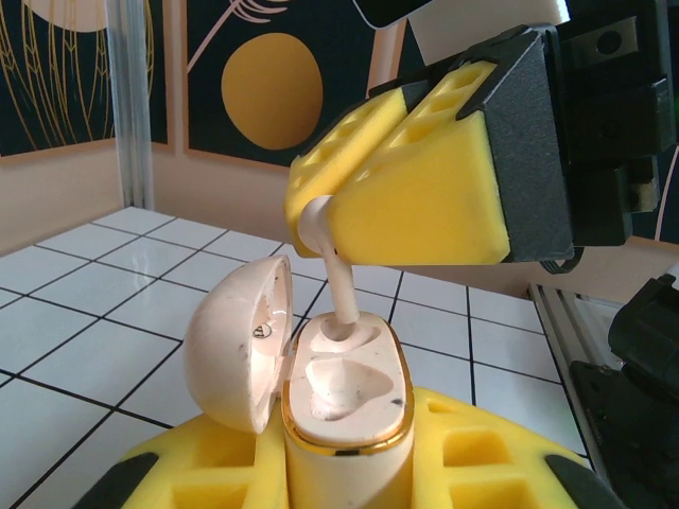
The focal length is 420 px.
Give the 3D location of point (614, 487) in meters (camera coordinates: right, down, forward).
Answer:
(0.224, 0.187, 0.336)

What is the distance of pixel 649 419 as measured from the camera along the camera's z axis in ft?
1.172

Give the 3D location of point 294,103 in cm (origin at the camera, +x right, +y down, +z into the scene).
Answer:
(-7.0, -24.9, 68.0)

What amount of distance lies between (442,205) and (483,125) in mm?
18

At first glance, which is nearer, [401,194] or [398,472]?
[398,472]

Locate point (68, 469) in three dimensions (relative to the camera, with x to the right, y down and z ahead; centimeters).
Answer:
(-19.1, 15.1, 29.5)

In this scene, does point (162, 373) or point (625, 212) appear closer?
point (625, 212)

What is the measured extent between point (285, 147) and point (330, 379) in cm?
67.1

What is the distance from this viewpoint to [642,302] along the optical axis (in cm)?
34.5

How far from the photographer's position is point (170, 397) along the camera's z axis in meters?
0.367

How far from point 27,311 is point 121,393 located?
0.179 meters

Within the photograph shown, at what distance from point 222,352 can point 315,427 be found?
18mm

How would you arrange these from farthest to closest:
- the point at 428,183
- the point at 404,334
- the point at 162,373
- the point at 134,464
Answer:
the point at 404,334, the point at 162,373, the point at 428,183, the point at 134,464

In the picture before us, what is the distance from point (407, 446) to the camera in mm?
64

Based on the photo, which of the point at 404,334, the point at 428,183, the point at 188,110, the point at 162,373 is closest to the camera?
the point at 428,183

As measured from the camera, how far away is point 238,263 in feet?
2.003

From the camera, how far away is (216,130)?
730 millimetres

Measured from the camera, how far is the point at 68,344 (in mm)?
410

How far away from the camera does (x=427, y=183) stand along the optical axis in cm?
8.9

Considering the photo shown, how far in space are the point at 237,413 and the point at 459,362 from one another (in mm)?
445

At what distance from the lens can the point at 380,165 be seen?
0.304 feet

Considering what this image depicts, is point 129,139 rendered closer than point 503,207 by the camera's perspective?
No

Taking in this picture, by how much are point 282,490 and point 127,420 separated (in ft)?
1.119
